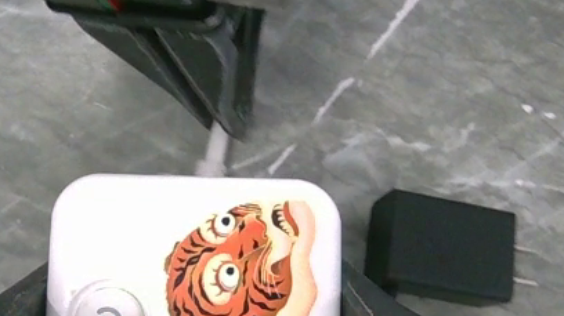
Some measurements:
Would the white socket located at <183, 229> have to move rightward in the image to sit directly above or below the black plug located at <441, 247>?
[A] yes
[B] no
[A] yes
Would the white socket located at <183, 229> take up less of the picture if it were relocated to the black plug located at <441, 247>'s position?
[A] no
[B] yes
[B] yes
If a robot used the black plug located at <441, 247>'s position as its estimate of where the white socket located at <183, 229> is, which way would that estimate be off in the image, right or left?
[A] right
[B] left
[A] right
